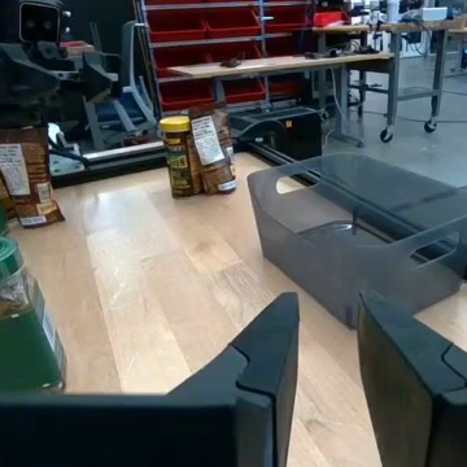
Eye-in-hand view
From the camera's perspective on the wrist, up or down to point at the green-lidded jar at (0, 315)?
Down.
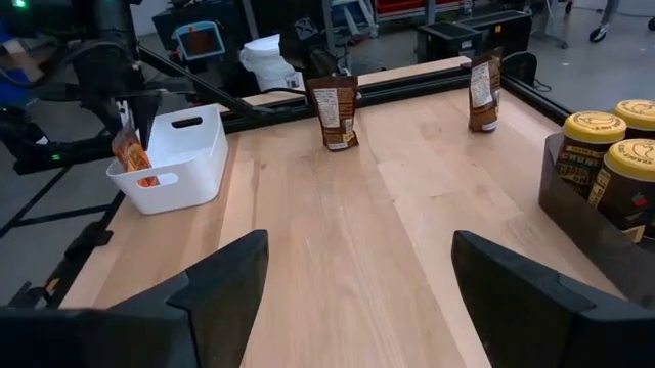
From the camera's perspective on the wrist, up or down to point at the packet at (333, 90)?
Up.
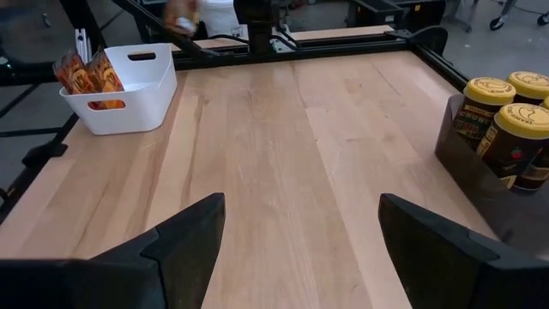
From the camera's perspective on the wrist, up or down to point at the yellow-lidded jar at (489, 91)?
Up.
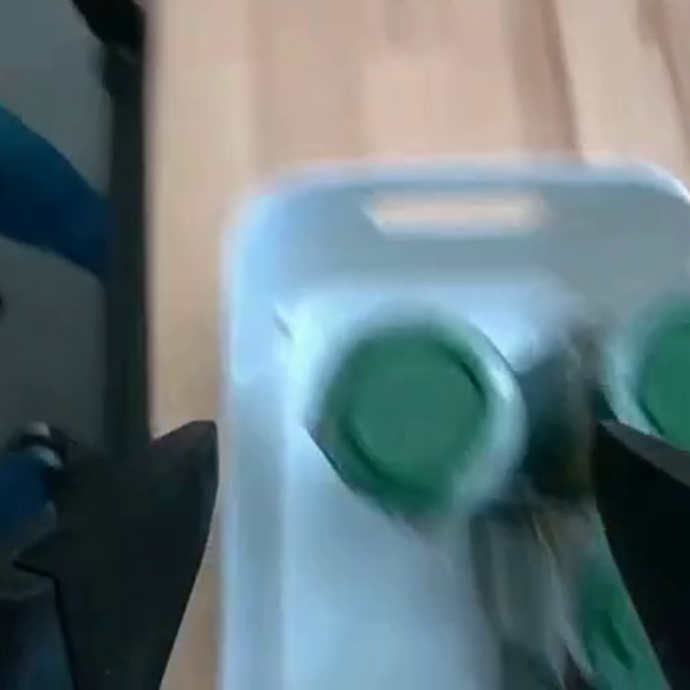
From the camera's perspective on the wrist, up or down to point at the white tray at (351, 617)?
Down.
